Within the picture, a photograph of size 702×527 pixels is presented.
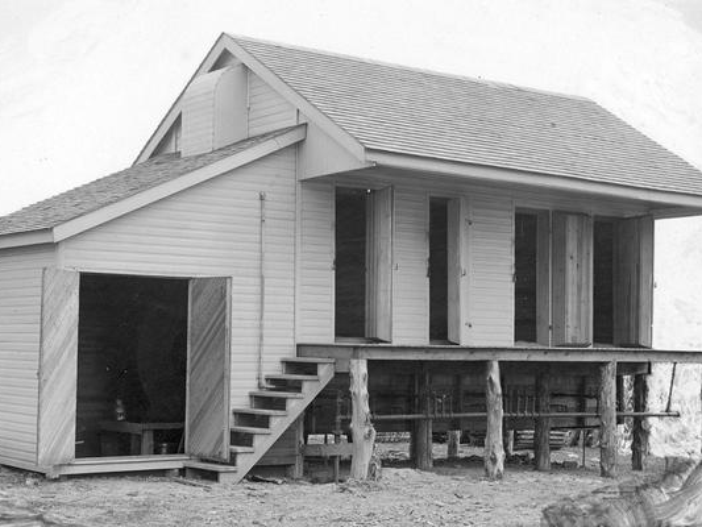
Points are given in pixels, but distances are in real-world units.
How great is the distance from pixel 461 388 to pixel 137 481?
5499 mm

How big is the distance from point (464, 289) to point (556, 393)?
342cm

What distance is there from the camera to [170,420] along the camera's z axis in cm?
1874

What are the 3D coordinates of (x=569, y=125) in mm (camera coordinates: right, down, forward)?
(3408, -2145, 20363)

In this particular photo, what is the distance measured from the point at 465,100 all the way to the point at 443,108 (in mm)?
1091

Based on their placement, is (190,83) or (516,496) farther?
(190,83)

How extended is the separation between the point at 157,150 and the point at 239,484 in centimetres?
734

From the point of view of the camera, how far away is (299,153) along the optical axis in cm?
1681

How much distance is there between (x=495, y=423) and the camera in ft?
56.0

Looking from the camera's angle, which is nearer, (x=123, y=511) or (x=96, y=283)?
(x=123, y=511)

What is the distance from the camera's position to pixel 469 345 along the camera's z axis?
1757 cm

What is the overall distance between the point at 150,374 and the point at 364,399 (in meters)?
4.59

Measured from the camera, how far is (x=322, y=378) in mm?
16014

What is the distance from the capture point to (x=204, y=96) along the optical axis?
59.9ft

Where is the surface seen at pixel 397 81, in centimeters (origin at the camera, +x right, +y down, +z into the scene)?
(68, -268, 1919)

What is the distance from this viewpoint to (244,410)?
16040 mm

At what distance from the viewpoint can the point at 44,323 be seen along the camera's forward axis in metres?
14.8

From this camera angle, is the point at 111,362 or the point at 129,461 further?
the point at 111,362

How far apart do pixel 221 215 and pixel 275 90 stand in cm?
226

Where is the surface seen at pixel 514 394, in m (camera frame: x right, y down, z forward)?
(2.39, 1.92, 19.11)

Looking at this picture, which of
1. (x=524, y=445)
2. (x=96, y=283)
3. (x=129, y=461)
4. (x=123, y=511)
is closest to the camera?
(x=123, y=511)

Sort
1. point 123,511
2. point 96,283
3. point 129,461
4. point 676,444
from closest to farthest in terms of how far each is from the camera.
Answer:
point 123,511
point 129,461
point 96,283
point 676,444

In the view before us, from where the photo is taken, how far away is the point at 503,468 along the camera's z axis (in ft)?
61.7
